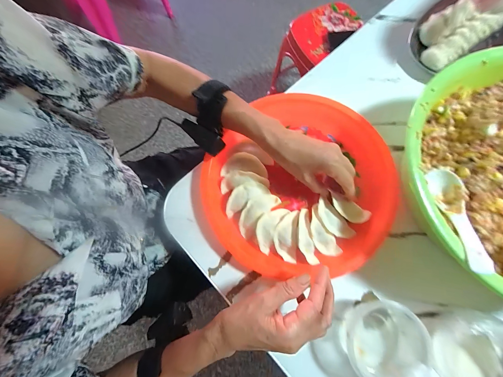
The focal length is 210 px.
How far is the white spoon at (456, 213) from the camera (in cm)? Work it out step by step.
Edge pixels: (436, 169), (491, 274)
Real size across the line of sight: about 14.4 cm
Apparent size = sqrt((491 - 436)^2 + (274 - 169)^2) = 119 px
Distance from the camera = focal length * real size / apparent size = 210 * 14.4 / 119 = 25.4 cm
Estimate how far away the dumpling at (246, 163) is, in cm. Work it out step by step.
Edge pixels: (220, 173), (267, 173)
Real size across the line of sight: about 7.7 cm
Apparent size = 267 - 220 = 47 px
Distance from the camera = focal length * real size / apparent size = 210 * 7.7 / 47 = 34.4 cm
